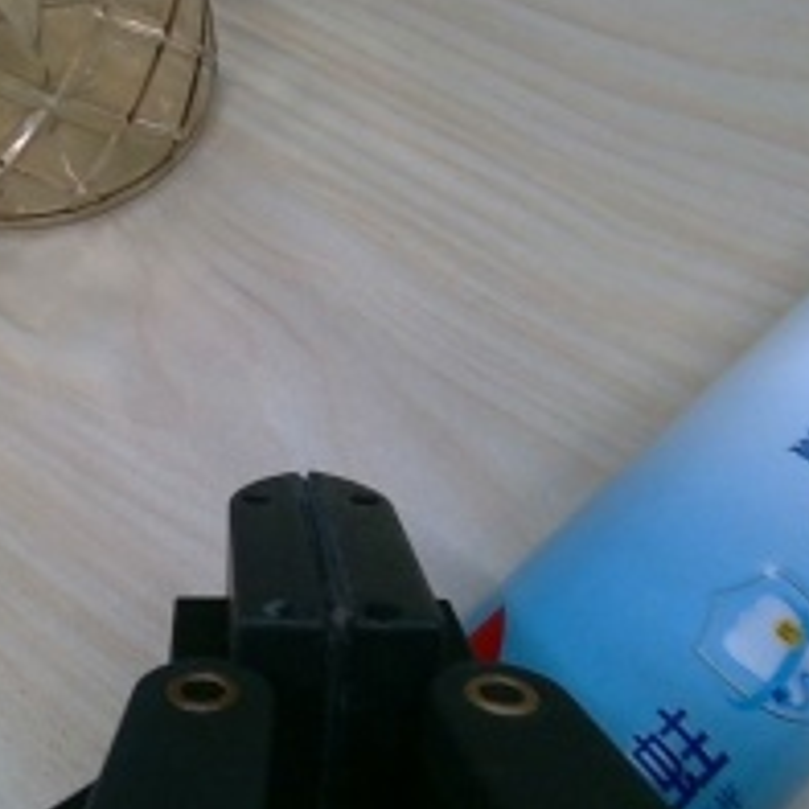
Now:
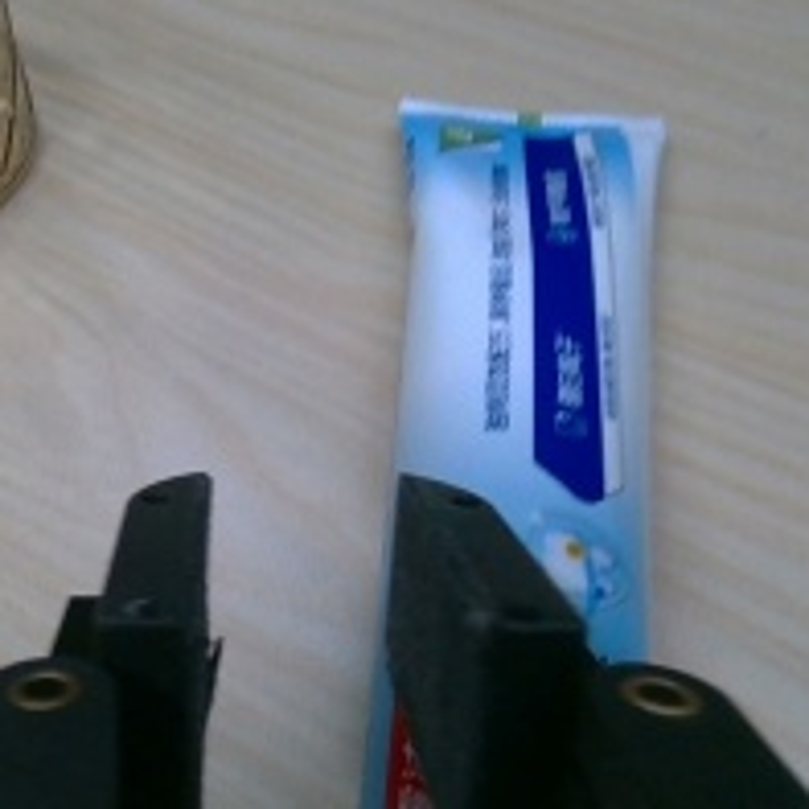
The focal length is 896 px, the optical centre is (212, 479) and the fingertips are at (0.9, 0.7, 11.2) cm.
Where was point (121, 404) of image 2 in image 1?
[339, 437]
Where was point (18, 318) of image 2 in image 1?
[200, 314]
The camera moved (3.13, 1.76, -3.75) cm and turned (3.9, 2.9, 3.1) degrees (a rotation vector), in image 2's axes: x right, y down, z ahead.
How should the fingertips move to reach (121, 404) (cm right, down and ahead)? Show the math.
In image 1: (339, 437)
Lens distortion: small
With the camera's turn undone = (339, 437) rotated by (-3.9, -2.9, -3.1) degrees = (292, 493)
Disparity in x = 292 - 121 = 171 px
Pixels from centre = 292 - 212 = 80 px
Depth = (focal length · move right - pixels from centre · move ahead) / disparity = (896 · 3.13 - 80 · (-3.75)) / 171 = (2804.48 - (-300)) / 171 = 3104.48 / 171 = 18.2 cm
Right of the camera = (x - centre x) · depth / focal length = (121 - 212) · 18.2 / 896 = -1.8 cm
Down from the camera = (y - centre y) · depth / focal length = (404 - 479) · 18.2 / 896 = -1.5 cm
From the fingertips = (right, down, depth) - fingertips = (-1.8, -1.5, 18.2) - (0.9, 0.7, 11.2) = (-2.7, -2.2, 7.0) cm
Would closing now pinch that exact spot? no
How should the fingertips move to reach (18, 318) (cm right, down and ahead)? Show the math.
In image 1: (200, 314)
Lens distortion: small
With the camera's turn undone = (200, 314) rotated by (-3.9, -2.9, -3.1) degrees = (148, 378)
Disparity in x = 148 - 18 = 130 px
Pixels from centre = 148 - 212 = -64 px
Depth = (focal length · move right - pixels from centre · move ahead) / disparity = (896 · 3.13 - (-64) · (-3.75)) / 130 = (2804.48 - 240) / 130 = 2564.48 / 130 = 19.7 cm
Right of the camera = (x - centre x) · depth / focal length = (18 - 212) · 19.7 / 896 = -4.3 cm
Down from the camera = (y - centre y) · depth / focal length = (318 - 479) · 19.7 / 896 = -3.5 cm
From the fingertips = (right, down, depth) - fingertips = (-4.3, -3.5, 19.7) - (0.9, 0.7, 11.2) = (-5.2, -4.2, 8.5) cm
Would closing now pinch that exact spot? no
